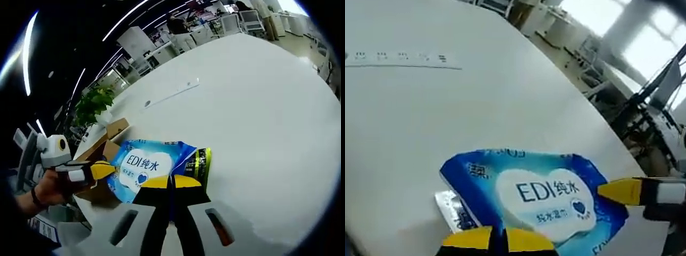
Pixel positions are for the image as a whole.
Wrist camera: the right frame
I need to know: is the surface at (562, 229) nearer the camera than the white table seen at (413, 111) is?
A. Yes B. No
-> A.
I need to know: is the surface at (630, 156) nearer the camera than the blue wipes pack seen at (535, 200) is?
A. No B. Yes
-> A.
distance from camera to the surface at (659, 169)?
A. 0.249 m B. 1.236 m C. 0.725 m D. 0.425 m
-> B.
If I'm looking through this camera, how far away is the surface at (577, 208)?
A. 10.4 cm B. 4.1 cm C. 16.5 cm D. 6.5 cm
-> C.
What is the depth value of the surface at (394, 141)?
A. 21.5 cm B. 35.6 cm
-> A.
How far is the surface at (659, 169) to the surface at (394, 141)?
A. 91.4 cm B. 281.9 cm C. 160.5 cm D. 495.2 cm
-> C.
